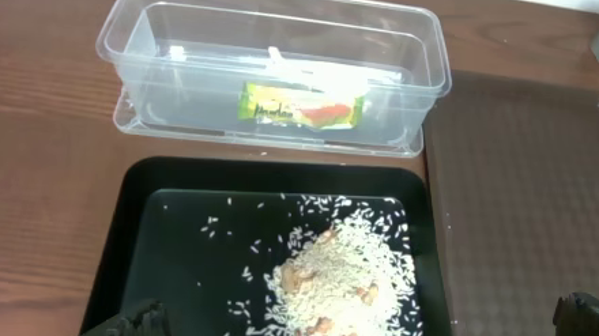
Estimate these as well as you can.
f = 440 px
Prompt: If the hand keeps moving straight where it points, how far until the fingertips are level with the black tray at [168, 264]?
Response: 22.9 cm

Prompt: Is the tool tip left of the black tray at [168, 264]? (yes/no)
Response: no

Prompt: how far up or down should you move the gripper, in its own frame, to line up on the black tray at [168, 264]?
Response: down 17.2 cm

